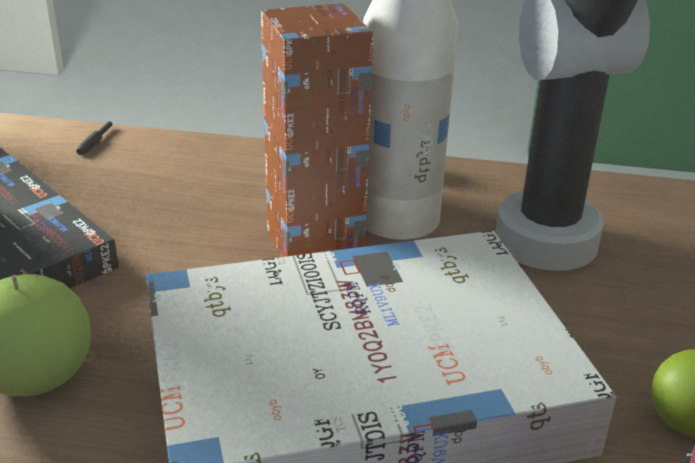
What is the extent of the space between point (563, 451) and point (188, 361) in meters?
0.24

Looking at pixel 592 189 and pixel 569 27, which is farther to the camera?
pixel 592 189

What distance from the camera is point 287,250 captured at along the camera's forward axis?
0.73 metres

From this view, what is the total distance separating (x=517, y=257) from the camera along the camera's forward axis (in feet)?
2.46

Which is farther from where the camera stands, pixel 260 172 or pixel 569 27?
pixel 260 172

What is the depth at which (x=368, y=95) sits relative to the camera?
0.68 metres

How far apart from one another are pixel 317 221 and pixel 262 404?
0.734 feet

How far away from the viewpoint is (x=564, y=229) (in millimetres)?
739

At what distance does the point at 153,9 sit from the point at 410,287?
3.20m

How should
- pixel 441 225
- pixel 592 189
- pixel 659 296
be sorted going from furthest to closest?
pixel 592 189, pixel 441 225, pixel 659 296

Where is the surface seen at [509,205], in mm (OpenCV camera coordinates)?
(141, -23, 771)

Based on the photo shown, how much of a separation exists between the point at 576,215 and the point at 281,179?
0.814 feet

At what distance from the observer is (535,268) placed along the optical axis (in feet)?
2.45

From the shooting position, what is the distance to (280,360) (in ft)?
1.85

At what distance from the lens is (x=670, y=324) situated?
69.2 centimetres

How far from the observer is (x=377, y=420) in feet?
1.71

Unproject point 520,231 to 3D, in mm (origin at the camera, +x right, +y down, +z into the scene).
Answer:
(144, 0, 740)
